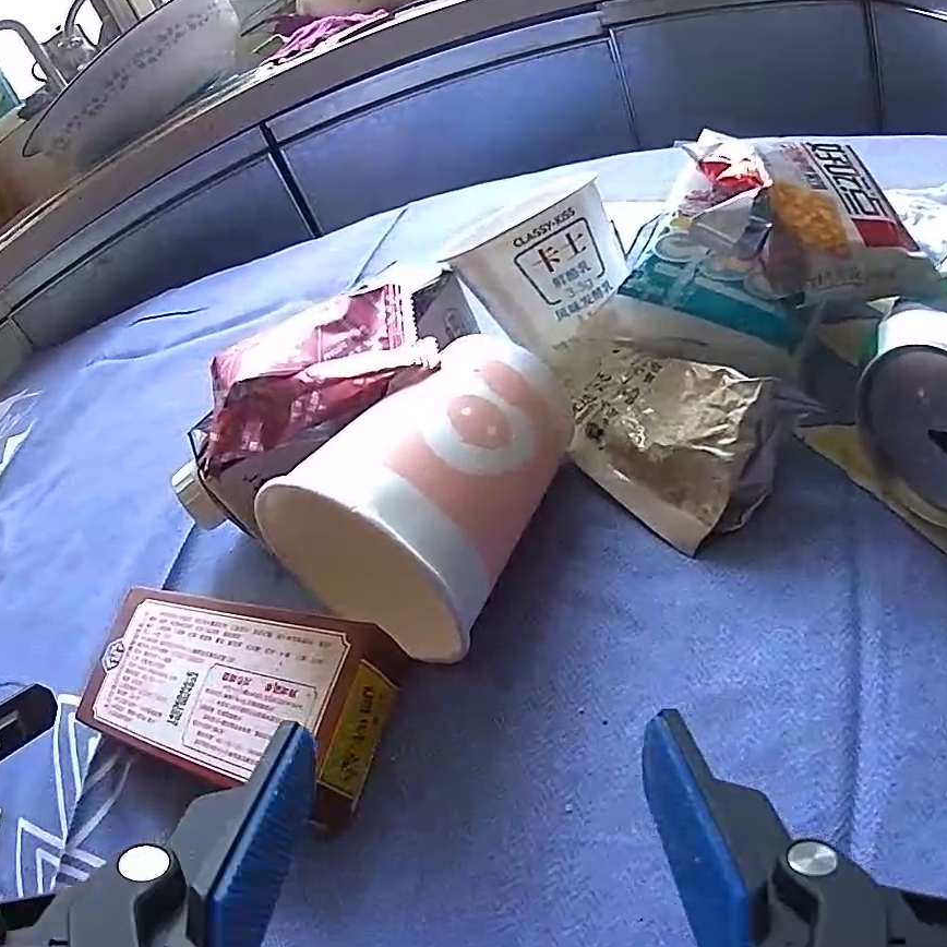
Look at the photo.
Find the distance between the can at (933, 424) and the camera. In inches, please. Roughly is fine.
6 in
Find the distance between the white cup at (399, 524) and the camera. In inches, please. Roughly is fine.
6 in
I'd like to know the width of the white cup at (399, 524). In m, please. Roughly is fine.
0.06 m
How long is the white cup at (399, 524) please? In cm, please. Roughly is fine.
10 cm
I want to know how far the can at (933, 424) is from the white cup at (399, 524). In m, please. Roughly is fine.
0.14 m
